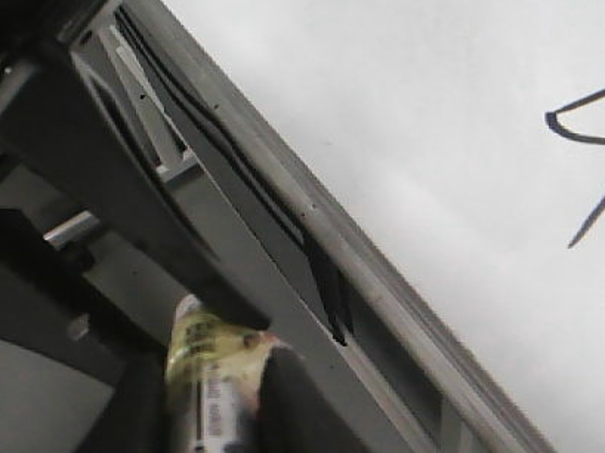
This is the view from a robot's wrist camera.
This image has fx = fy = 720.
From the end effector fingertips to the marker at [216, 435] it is 1.0 inches.
